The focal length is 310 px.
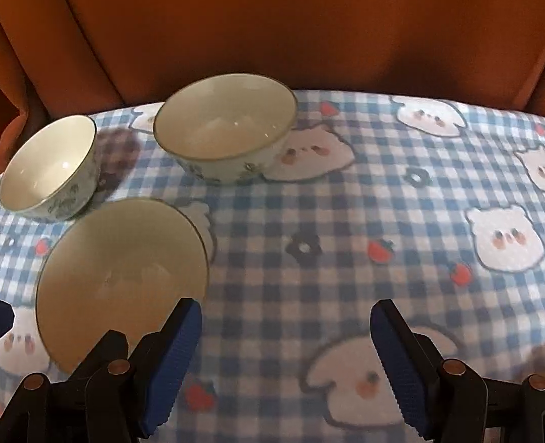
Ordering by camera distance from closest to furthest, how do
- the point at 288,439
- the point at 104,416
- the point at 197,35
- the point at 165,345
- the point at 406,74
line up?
1. the point at 104,416
2. the point at 165,345
3. the point at 288,439
4. the point at 197,35
5. the point at 406,74

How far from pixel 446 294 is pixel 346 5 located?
0.993ft

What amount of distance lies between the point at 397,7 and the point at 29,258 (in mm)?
484

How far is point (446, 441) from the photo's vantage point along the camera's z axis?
46 millimetres

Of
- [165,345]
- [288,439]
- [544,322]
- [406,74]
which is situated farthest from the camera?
[406,74]

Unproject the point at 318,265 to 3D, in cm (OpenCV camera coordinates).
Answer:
(3.6, 3.5, 24.7)

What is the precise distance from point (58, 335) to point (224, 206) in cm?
18.0

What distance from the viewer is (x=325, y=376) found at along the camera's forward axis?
19.8 centimetres

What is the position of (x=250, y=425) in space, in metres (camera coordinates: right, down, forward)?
(-0.017, 0.140, 0.181)

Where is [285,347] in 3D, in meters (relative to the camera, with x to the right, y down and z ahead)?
(0.009, 0.090, 0.212)

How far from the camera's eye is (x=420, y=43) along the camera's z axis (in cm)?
29.6

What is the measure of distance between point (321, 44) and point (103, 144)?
11.55 inches

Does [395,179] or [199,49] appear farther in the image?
[199,49]

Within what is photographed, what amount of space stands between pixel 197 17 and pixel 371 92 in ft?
0.78

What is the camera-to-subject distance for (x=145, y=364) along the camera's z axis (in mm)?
76

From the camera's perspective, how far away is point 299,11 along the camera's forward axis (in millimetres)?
280

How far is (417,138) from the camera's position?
326mm

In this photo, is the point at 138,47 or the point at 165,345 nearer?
the point at 165,345

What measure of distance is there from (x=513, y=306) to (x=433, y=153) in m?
0.19

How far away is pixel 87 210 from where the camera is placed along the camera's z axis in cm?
29.1

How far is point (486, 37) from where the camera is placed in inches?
10.38

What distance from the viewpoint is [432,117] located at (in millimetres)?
346

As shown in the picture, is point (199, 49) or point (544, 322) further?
point (199, 49)
